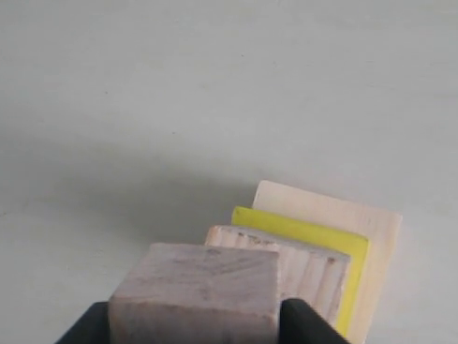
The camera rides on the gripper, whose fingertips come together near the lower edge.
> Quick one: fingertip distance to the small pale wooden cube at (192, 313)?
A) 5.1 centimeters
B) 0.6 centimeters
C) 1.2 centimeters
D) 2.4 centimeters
D
